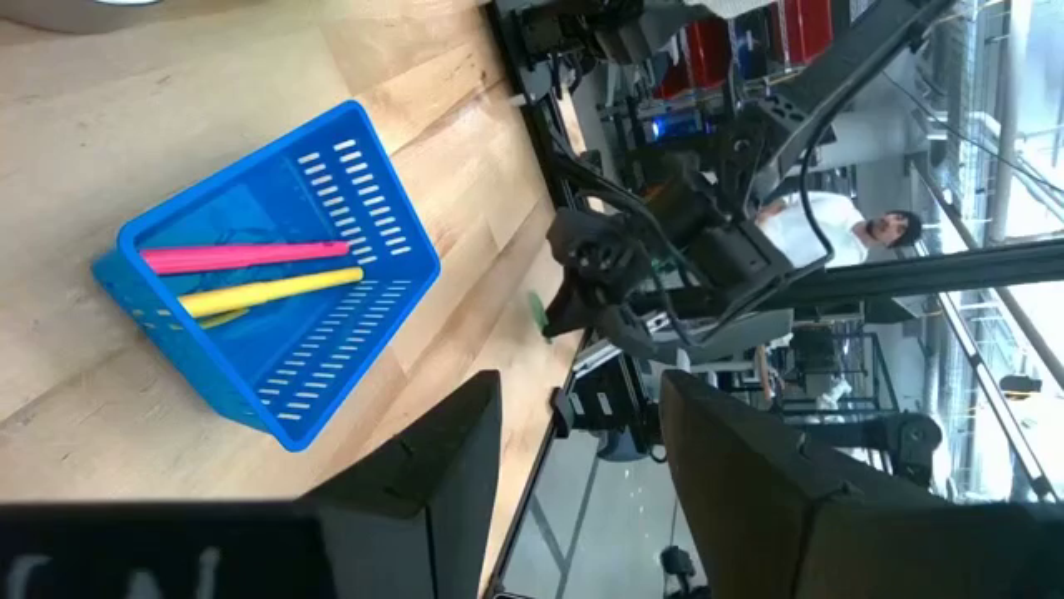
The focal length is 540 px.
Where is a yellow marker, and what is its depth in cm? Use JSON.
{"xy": [208, 301], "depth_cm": 25.0}
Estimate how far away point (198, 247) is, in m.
0.257
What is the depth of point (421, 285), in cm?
32.9
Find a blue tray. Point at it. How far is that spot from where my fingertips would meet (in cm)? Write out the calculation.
Where the fingertips would meet: at (586, 399), depth: about 11.0 cm
Blue tray: at (275, 366), depth: about 28.6 cm
Forward = object depth - fingertip depth = 28.6 - 11.0 = 17.6 cm
Right of the fingertips: about -14.9 cm
Down from the fingertips: about 1.4 cm
Straight-line distance = sqrt(forward^2 + right^2 + down^2) = sqrt(17.6^2 + (-14.9)^2 + 1.4^2) = 23.1 cm
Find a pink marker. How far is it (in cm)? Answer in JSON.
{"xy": [172, 260], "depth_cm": 23.1}
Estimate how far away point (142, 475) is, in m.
0.229
